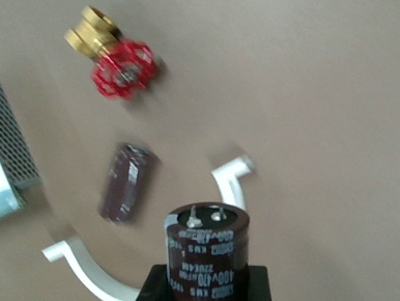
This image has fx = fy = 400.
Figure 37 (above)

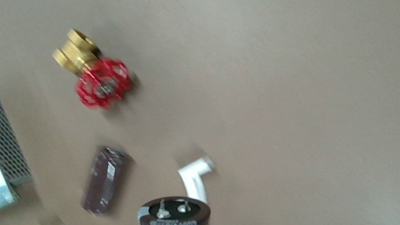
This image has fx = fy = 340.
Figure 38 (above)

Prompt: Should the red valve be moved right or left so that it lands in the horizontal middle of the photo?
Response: Right

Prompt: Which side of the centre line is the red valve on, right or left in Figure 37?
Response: Left

